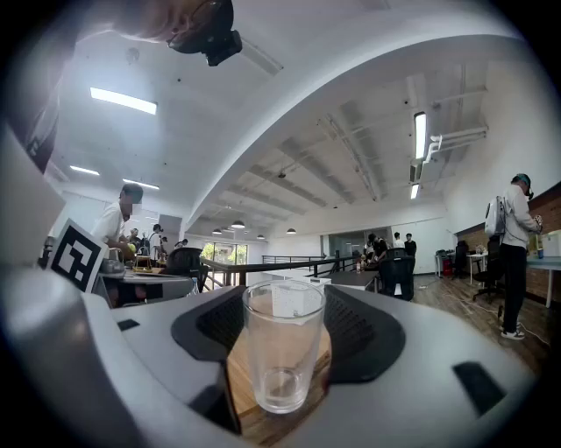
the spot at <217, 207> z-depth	5.93 m.
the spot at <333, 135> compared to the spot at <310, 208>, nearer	The spot at <333, 135>.
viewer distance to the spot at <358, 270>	2.18 m.
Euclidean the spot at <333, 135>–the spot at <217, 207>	5.62 m.
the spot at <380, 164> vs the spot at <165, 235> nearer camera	The spot at <380, 164>.
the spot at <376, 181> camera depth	3.91 m.
